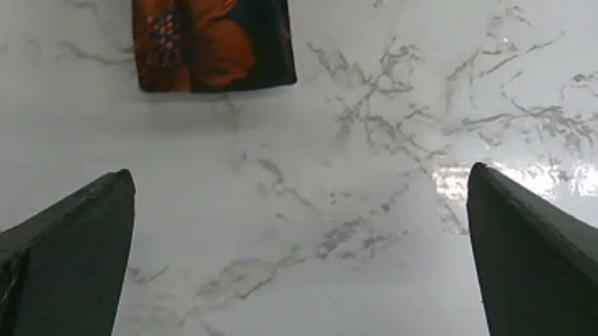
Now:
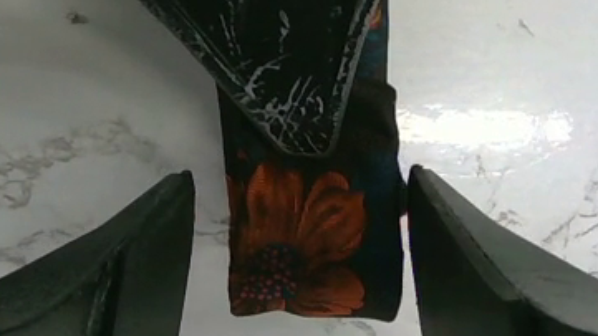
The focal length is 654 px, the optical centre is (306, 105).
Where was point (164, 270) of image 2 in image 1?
on the gripper
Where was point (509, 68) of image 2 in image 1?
out of view
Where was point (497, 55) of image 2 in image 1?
out of view
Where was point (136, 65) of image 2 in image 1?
out of view
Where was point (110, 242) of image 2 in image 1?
on the gripper
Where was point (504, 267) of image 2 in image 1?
on the gripper
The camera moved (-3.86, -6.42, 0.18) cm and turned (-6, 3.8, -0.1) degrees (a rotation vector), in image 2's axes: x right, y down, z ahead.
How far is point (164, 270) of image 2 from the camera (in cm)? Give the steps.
In image 1: it moves with the camera, so can't triangulate
Depth by eye ≈ 12.1 cm
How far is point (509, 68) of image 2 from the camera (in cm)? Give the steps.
In image 1: out of view, so can't triangulate
Depth by eye ≈ 16.8 cm
